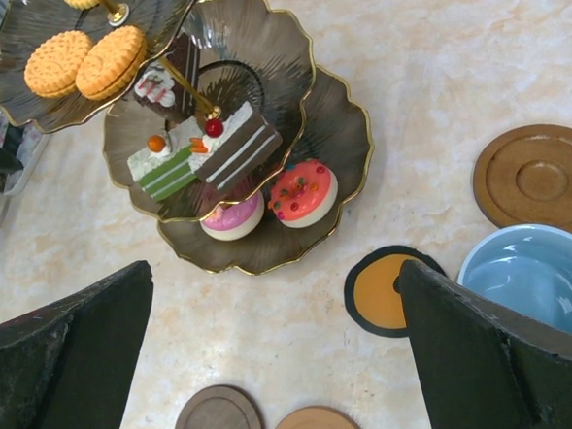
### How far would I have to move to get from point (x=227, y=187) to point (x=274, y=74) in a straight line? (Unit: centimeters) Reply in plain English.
Going straight from point (x=227, y=187) to point (x=274, y=74) covers 10.4 cm.

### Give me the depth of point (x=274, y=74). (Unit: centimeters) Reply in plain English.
From where the picture was taken, point (x=274, y=74) is about 34.1 cm away.

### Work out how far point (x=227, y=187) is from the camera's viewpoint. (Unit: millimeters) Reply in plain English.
In camera coordinates, point (x=227, y=187) has a depth of 315 mm.

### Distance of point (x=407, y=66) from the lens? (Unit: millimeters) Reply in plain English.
The range from the camera to point (x=407, y=66) is 461 mm.

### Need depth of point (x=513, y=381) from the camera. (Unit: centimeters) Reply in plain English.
Relative to the camera, point (x=513, y=381) sits at a depth of 7.7 cm.

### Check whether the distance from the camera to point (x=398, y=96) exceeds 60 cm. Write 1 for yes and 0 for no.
0

